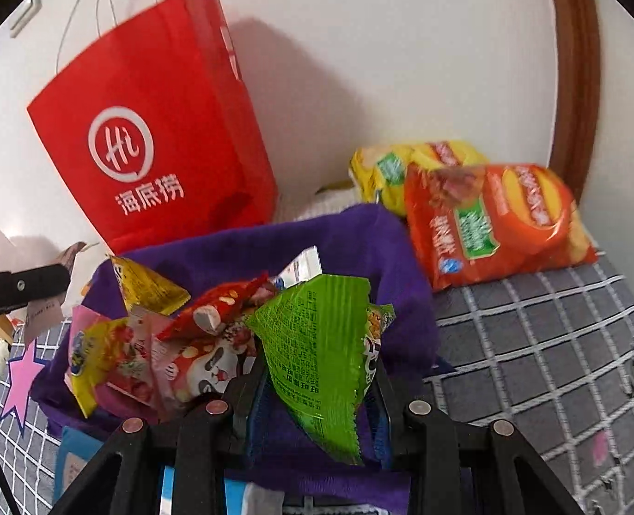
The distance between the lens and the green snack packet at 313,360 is 8 centimetres.
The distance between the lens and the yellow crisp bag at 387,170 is 27 centimetres.
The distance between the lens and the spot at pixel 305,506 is 12 centimetres.
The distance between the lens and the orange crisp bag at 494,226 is 19 centimetres.
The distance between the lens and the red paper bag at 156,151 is 23 centimetres.
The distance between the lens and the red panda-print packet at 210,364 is 14 centimetres.
